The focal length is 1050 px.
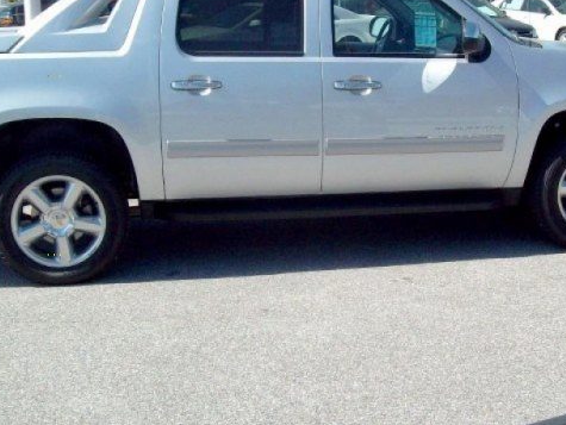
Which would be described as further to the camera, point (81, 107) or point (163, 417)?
point (81, 107)

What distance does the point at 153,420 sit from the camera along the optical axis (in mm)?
4440

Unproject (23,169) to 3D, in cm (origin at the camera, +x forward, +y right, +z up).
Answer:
(637, -158, 26)

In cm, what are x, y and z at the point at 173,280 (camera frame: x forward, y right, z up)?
(659, -69, -43)

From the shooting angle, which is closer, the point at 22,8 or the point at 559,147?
the point at 559,147

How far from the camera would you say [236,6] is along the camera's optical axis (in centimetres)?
665

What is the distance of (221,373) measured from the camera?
4.98 meters

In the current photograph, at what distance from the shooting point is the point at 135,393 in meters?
4.75

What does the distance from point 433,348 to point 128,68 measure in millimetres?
2570

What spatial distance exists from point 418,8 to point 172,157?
191cm

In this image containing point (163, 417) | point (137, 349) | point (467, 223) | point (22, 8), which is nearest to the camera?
point (163, 417)

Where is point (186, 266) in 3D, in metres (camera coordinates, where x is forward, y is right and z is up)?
(6.94, -0.64, -0.35)

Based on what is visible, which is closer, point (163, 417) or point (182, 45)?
point (163, 417)

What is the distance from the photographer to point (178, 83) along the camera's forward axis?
6.41 m

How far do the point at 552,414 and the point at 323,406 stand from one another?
38.0 inches

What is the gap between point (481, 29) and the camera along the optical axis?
681 centimetres

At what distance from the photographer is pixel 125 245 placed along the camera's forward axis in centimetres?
749

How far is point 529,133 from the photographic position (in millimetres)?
6851

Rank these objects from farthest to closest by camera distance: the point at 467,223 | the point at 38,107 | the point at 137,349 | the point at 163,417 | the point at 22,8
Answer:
the point at 22,8 → the point at 467,223 → the point at 38,107 → the point at 137,349 → the point at 163,417

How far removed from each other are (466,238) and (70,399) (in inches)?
146

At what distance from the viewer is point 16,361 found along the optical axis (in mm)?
5162

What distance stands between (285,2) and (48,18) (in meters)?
1.50

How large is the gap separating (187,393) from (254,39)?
2.70 metres
